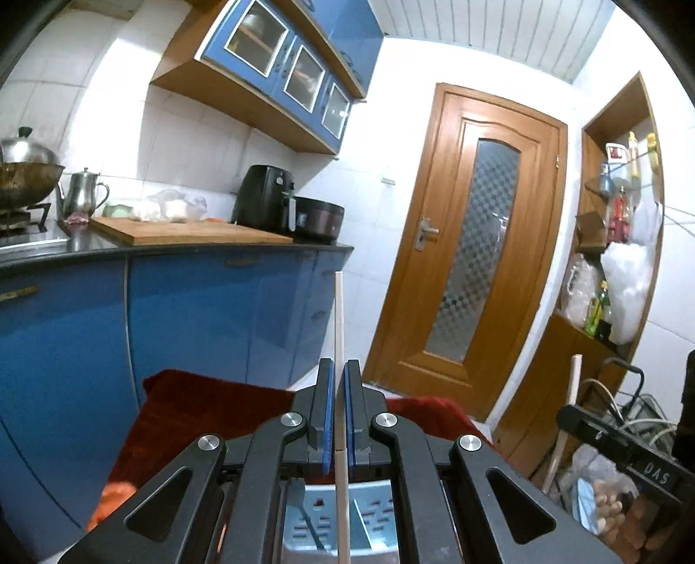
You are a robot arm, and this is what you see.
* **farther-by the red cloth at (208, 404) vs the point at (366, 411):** 26.4 centimetres.
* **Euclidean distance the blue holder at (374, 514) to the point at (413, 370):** 140.5 centimetres.
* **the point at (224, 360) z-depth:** 79.1 centimetres.
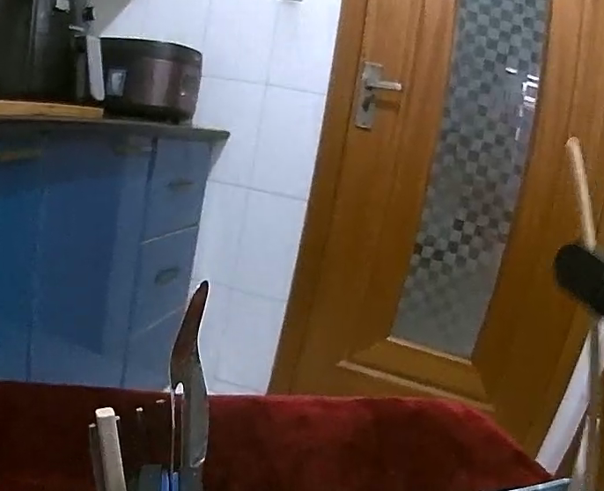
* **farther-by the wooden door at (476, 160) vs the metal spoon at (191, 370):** 128.5 centimetres.
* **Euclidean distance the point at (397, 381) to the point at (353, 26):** 98.2 centimetres.
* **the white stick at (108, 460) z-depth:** 10.8 centimetres.
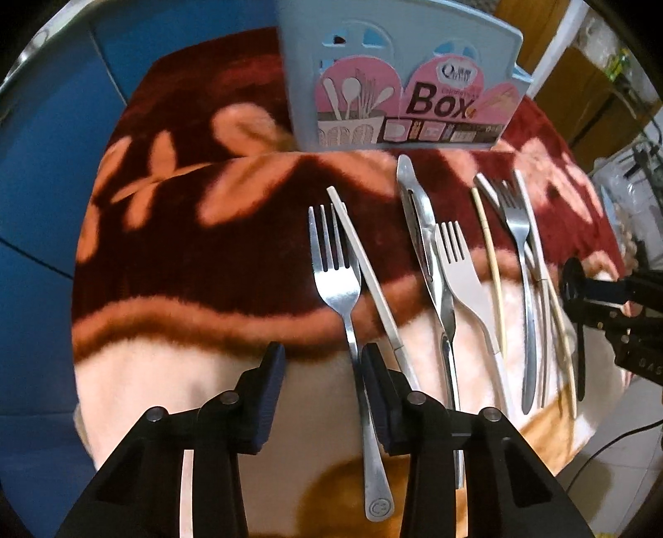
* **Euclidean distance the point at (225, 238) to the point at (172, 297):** 4.5 centimetres.
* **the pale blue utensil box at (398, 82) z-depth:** 10.9 centimetres.
